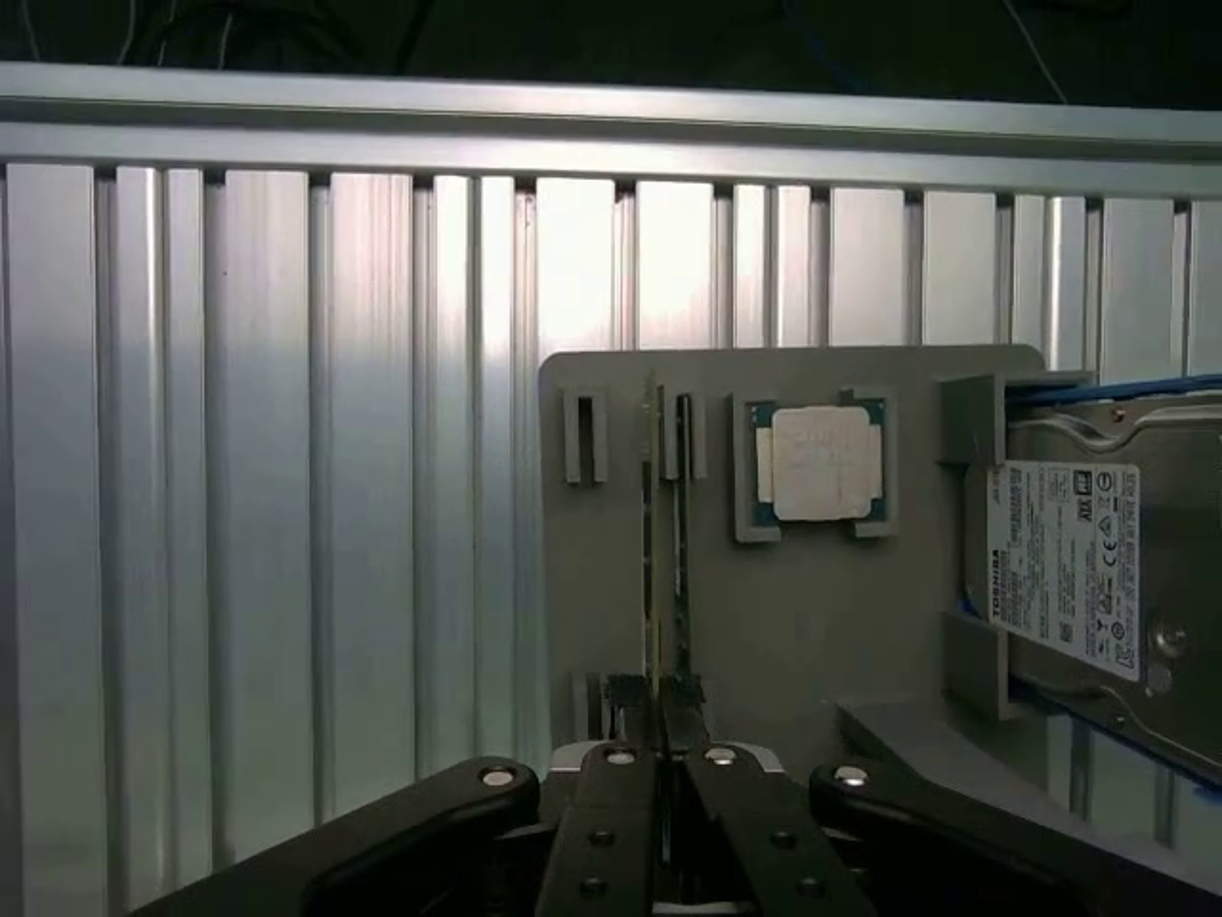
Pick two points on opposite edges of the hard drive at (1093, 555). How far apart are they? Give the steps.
Physical span ≈ 10.1 cm
Edges: (1093, 402), (1093, 723)
Span in the image = 723 − 402 = 321 px
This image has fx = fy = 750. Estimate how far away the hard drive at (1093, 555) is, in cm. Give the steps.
Distance from the camera = focal length × physical span ÷ span in the image = 750 × 10.1 ÷ 321 = 23.6 cm
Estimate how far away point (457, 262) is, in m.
0.296
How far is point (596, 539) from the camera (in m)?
0.292
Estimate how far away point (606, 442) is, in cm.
27.4
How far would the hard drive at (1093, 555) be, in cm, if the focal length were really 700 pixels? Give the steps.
Distance from the camera = focal length × physical span ÷ span in the image = 700 × 10.1 ÷ 321 = 22.0 cm
